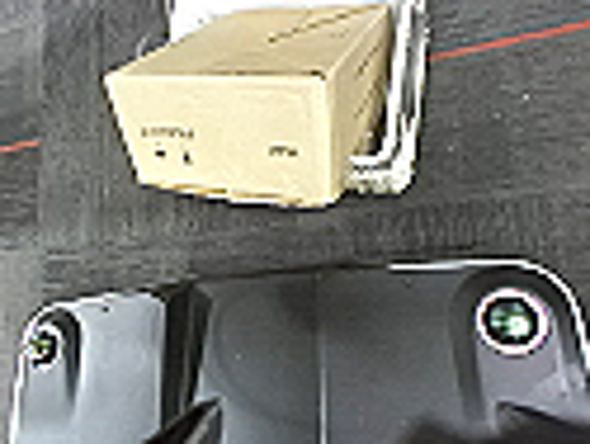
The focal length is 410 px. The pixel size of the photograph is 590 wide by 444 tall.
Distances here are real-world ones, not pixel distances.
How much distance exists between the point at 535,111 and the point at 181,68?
0.514m

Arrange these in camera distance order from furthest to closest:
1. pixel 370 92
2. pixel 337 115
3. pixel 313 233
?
pixel 313 233
pixel 370 92
pixel 337 115

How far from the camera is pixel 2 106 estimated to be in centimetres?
103.0

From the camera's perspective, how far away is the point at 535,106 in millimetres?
619

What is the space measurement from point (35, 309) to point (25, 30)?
27.21 inches

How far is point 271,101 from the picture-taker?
1.311 feet

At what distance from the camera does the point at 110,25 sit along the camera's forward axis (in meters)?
0.933

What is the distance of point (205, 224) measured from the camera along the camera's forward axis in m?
0.787

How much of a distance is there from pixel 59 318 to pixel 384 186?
491 millimetres

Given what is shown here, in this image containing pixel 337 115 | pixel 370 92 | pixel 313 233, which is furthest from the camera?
pixel 313 233

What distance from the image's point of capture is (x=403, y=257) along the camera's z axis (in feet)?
2.176

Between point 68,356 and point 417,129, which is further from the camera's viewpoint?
point 417,129

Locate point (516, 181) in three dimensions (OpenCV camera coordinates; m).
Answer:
(0.332, -0.060, 0.615)

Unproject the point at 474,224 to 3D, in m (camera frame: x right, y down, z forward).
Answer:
(0.274, 0.004, 0.628)

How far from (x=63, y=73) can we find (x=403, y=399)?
101.4 centimetres

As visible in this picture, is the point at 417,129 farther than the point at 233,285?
Yes

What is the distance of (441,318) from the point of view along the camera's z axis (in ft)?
1.246

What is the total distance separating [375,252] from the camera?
0.674 meters

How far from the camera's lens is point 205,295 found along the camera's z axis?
0.522 m

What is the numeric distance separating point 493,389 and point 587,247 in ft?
1.119

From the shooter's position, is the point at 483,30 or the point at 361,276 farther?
the point at 483,30

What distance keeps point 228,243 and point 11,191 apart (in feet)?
1.991

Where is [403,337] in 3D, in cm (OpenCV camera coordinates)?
(10.2, 10.9, 38.7)
